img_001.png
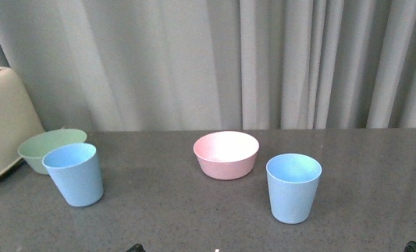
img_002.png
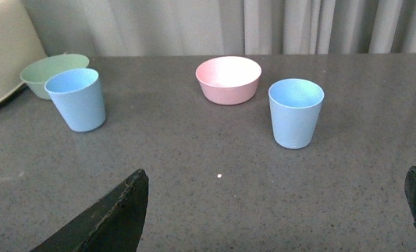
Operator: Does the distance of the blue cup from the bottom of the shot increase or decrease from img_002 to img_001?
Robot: decrease
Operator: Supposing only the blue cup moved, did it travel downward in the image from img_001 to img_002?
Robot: no
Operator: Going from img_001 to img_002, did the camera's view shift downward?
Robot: yes
